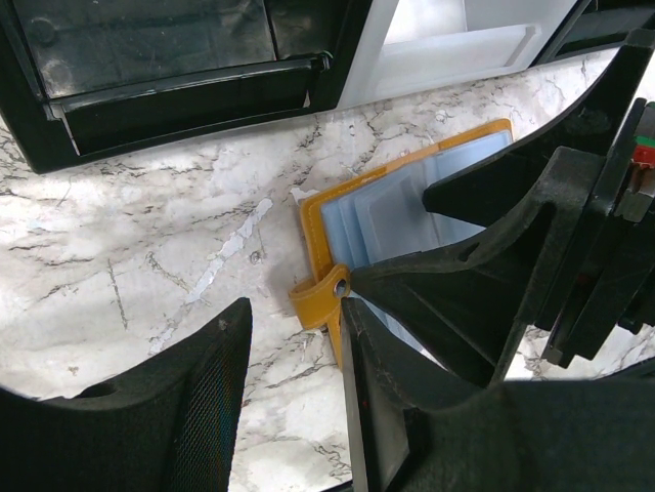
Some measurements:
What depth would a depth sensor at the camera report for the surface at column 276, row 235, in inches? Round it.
Approximately 9 inches.
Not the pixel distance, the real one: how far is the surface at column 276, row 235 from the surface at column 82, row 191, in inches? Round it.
Approximately 3 inches.
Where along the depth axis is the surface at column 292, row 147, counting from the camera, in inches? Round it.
Approximately 9 inches.
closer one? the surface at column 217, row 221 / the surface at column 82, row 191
The surface at column 82, row 191.
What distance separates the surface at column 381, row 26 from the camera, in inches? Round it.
Approximately 7 inches.
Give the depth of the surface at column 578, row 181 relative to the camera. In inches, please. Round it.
Approximately 4 inches.
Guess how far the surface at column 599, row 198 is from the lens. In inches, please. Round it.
Approximately 4 inches.
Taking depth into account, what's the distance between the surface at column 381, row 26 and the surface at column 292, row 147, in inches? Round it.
Approximately 3 inches.
